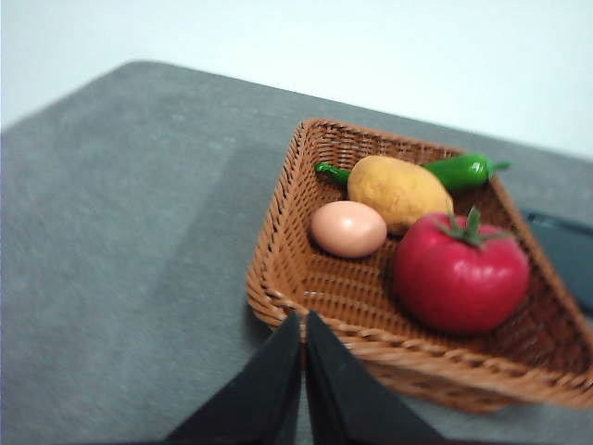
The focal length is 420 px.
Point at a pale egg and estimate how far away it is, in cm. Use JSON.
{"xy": [348, 230], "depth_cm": 30.7}
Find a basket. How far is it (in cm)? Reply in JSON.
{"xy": [305, 287], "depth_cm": 29.2}
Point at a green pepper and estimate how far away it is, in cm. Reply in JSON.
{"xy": [461, 171], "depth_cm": 38.4}
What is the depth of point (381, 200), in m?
0.34
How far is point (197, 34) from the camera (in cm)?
65.9
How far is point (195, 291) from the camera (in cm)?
28.1
